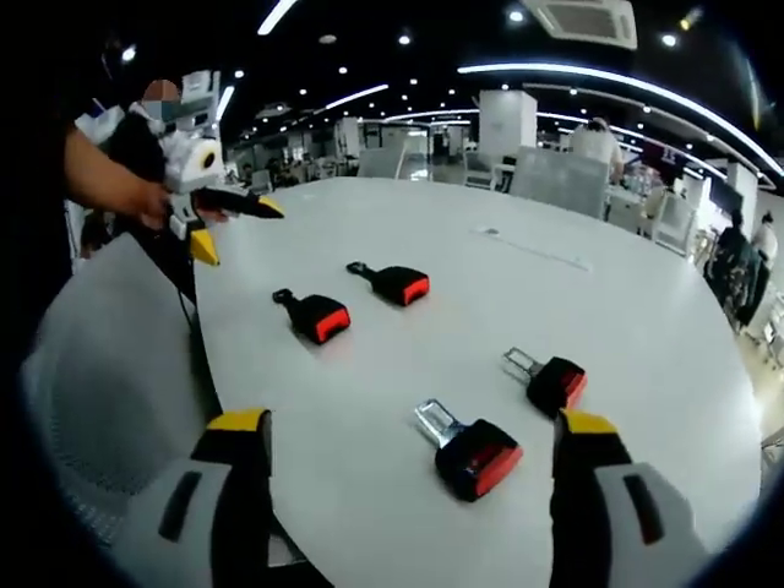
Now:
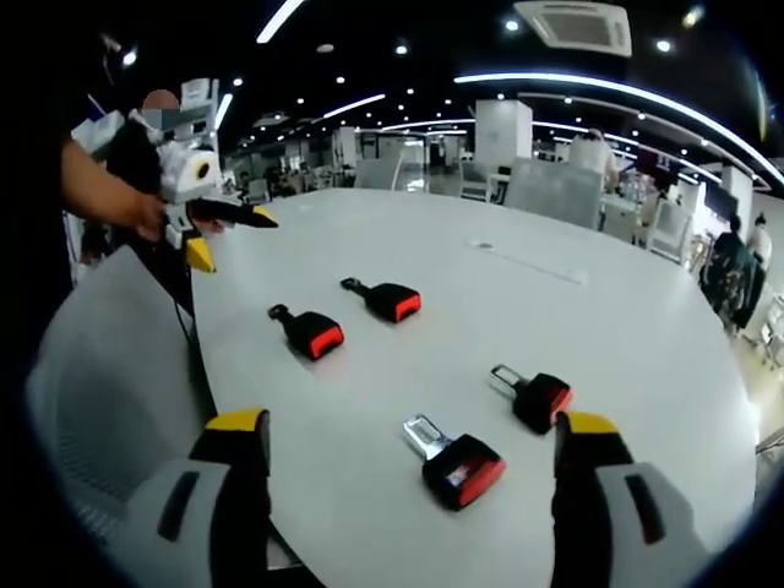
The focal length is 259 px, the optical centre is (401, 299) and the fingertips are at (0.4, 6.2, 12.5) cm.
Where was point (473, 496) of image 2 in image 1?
[489, 485]
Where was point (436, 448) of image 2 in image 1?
[449, 435]
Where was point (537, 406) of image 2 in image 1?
[551, 391]
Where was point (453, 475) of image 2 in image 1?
[468, 463]
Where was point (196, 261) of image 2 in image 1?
[200, 253]
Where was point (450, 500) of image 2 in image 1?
[464, 490]
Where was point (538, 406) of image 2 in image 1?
[552, 391]
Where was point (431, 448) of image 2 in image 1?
[444, 435]
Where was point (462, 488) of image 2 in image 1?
[478, 476]
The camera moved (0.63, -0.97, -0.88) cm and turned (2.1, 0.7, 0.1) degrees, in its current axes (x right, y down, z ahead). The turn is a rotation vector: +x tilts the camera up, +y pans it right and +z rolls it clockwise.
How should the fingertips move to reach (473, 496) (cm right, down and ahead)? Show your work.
Match in image 1: (489, 485)
Lens distortion: too large to triangulate
Depth by eye ~ 13.3 cm
Right of the camera ~ 4.9 cm
Down from the camera ~ 13.4 cm
Offset = (right, down, depth) - fingertips = (4.9, 13.4, 13.3) - (0.4, 6.2, 12.5) = (4.5, 7.2, 0.8) cm
Between the fingers? no
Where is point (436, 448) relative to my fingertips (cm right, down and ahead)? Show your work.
Match in image 1: (449, 435)
Lens distortion: large, but it has little effect on this depth
Corrected for the turn = (449, 435) rotated by (-2.1, -0.7, -0.1) degrees = (447, 447)
Disparity in x = 447 - 436 = 11 px
Pixels from centre = 447 - 401 = 46 px
Depth = (focal length * move right - pixels from centre * move ahead) / disparity = (259 * 0.63 - 46 * (-0.88)) / 11 = (163.17 - (-40.48)) / 11 = 203.65 / 11 = 18.5 cm
Right of the camera ~ 2.9 cm
Down from the camera ~ 12.2 cm
Offset = (right, down, depth) - fingertips = (2.9, 12.2, 18.5) - (0.4, 6.2, 12.5) = (2.5, 6.0, 6.0) cm
Between the fingers? no
